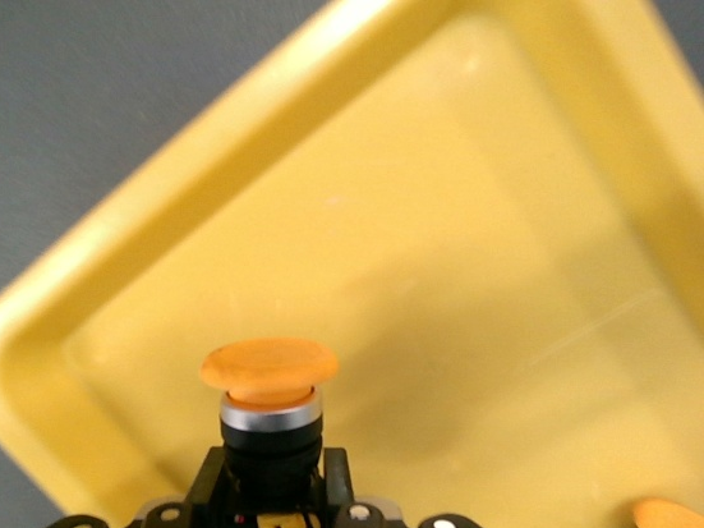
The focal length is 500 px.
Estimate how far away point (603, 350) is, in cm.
19.4
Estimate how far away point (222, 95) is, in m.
0.18
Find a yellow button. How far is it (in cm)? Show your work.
Location: (265, 373)
Endpoints: (206, 382), (336, 363)
Apparent span = sqrt((336 - 206)**2 + (382 - 363)**2) = 131 px
Actual span ~ 3.7 cm
Distance = focal length * actual span / apparent span = 500 * 3.7 / 131 = 14.1 cm
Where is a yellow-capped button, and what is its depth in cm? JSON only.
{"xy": [671, 527], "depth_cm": 19.7}
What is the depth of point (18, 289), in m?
0.17
